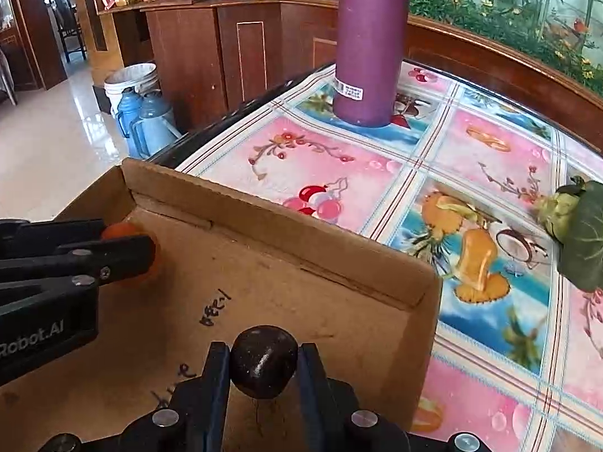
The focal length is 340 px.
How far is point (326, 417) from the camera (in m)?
0.080
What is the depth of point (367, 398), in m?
0.145
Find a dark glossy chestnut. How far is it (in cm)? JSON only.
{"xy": [263, 361], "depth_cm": 11.1}
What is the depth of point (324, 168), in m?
0.257
